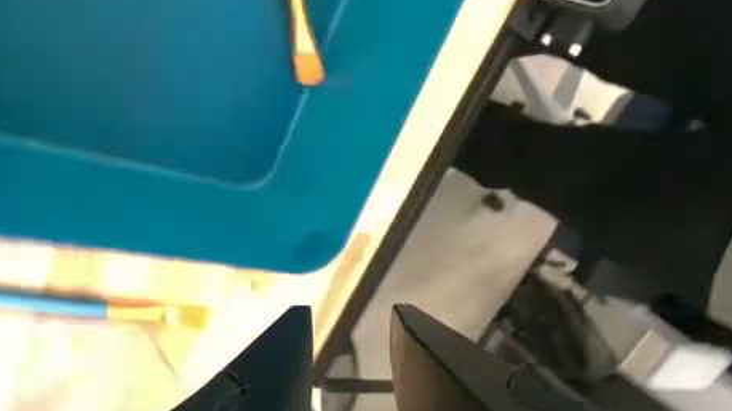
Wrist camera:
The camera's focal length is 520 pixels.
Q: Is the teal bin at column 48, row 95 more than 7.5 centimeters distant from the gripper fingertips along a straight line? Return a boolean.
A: true
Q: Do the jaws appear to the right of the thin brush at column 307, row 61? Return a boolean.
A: true
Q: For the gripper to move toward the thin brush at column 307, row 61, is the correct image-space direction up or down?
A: up
